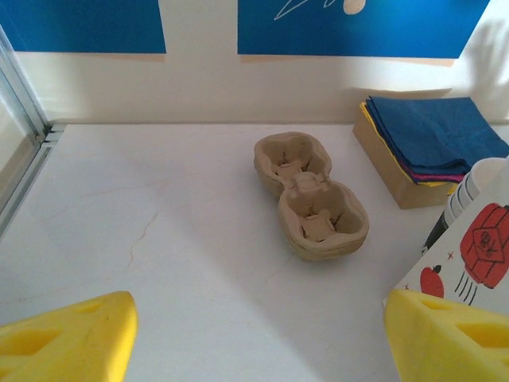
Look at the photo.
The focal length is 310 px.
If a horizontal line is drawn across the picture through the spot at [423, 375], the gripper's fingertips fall above it.
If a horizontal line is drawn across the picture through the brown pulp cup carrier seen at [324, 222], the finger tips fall below it.
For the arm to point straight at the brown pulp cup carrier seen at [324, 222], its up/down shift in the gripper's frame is 15.6 cm down.
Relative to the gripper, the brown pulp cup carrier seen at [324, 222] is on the right.
